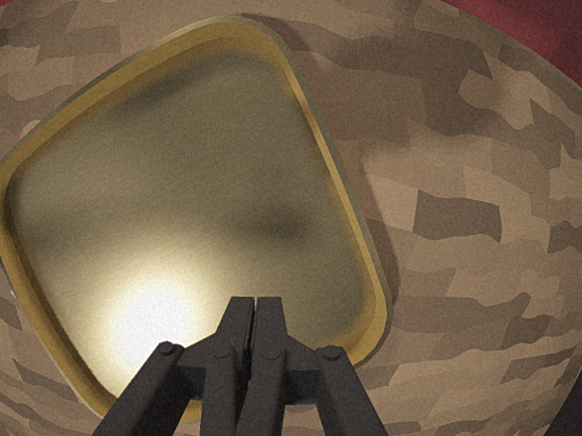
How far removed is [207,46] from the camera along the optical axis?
0.171 meters

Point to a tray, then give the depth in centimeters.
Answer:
[184, 211], 18.5 centimeters

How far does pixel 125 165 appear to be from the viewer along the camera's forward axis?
0.177 metres

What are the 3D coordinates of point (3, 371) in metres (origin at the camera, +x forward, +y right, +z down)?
(0.190, -0.359, 0.188)

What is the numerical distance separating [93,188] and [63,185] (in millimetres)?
31

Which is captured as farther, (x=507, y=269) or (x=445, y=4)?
(x=507, y=269)

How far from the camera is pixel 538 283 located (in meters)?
0.225

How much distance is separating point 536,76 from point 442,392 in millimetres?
343

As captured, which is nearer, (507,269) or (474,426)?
(507,269)

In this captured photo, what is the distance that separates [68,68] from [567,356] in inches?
27.37

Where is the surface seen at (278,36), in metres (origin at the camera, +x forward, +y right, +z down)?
(0.154, -0.008, -0.112)

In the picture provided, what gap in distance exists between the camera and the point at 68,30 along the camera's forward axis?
157 millimetres

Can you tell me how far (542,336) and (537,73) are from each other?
1.002 feet

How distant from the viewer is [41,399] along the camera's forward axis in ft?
0.650

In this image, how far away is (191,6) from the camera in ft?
0.548

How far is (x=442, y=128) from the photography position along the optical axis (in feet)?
0.638

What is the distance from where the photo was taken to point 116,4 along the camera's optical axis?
16.0 cm

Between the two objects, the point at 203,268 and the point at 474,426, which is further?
the point at 474,426
